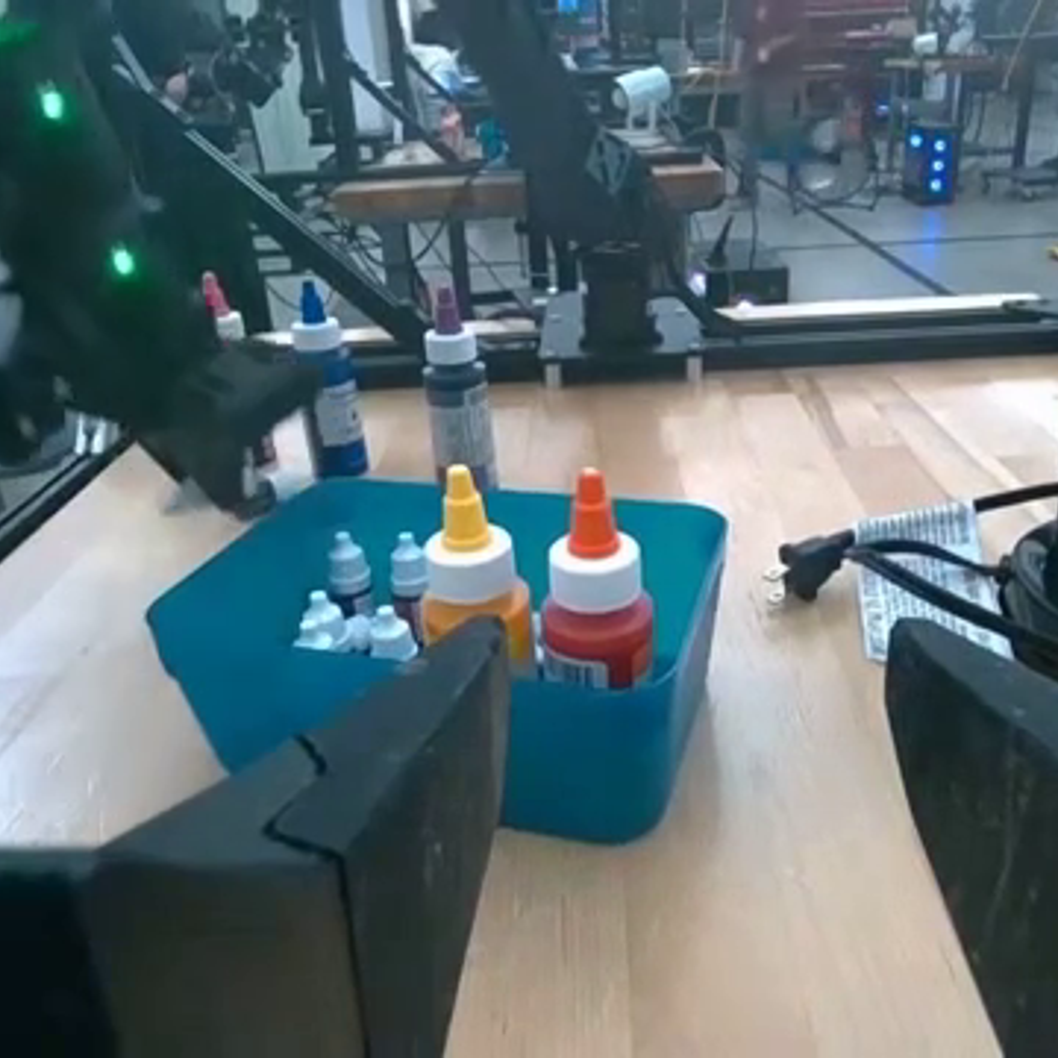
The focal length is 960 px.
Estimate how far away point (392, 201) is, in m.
0.934
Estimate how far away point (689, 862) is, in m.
0.298
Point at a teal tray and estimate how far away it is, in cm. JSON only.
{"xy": [595, 739], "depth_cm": 27.7}
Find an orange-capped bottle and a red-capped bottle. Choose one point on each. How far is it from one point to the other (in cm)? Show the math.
Orange-capped bottle: at (477, 589), depth: about 28.1 cm
Red-capped bottle: at (595, 615), depth: about 27.1 cm
Difference in the image plane: about 3.5 cm
Depth difference = 28.1 - 27.1 = 1.0 cm
Total distance = sqrt(difference in the image plane^2 + depth difference^2) = sqrt(3.5^2 + 1.0^2) = 3.6 cm
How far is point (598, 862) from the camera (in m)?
0.299
